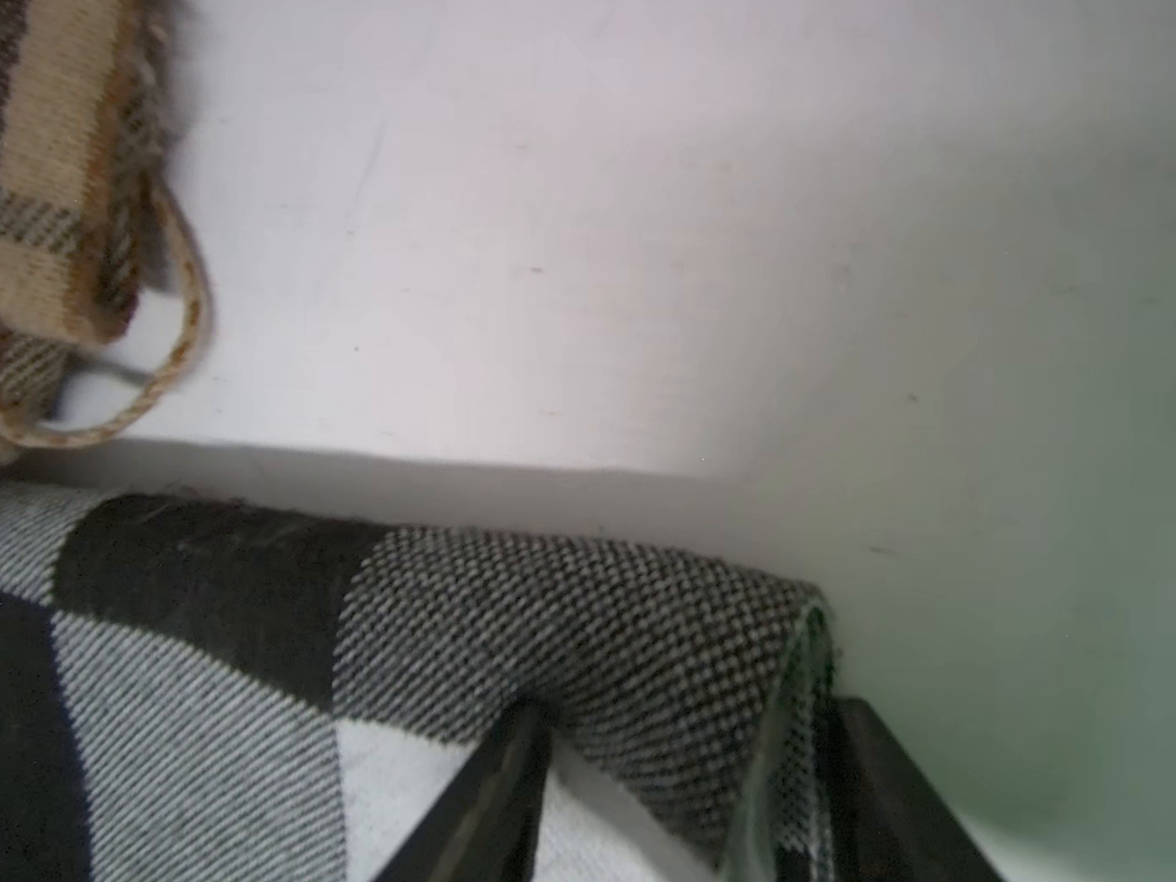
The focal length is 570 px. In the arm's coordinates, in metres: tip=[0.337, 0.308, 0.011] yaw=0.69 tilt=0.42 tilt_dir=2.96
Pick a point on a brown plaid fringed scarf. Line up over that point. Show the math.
Brown plaid fringed scarf: at (13, 201)
Where the gripper would land: (675, 732)
Gap right in the picture ≈ -0.119 m
Gap up in the picture ≈ 0.083 m
Picture right, in the arm's axes = (cos(yaw), sin(yaw)) = (cos(0.69), sin(0.69)) = (0.771, 0.637)
Picture up, in the arm's axes = (-sin(yaw), cos(yaw)) = (-0.637, 0.771)
Move = gap right × picture right + gap up × picture up = -0.119 × (0.771, 0.637) + 0.083 × (-0.637, 0.771) = (-0.145, -0.012) m
New position = tip + move = (0.337, 0.308) + (-0.145, -0.012) = (0.192, 0.296) m
Length of the move = √((-0.145)² + (-0.012)²) = 0.145 m
Lined up already (within 0.02 m)? 0.145 ≥ 0.02, so no
